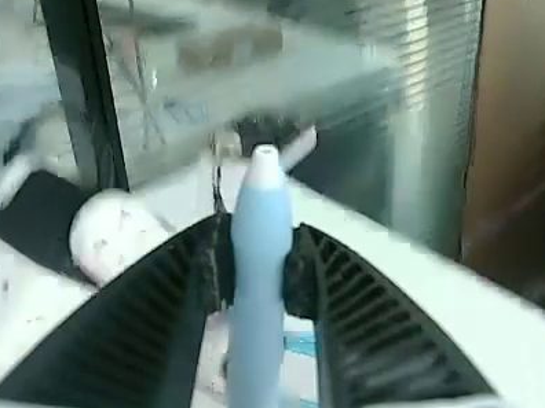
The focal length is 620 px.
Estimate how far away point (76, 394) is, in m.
0.083
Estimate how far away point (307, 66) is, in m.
1.045
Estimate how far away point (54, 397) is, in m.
0.082
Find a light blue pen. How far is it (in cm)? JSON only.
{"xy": [253, 296], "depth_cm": 13.0}
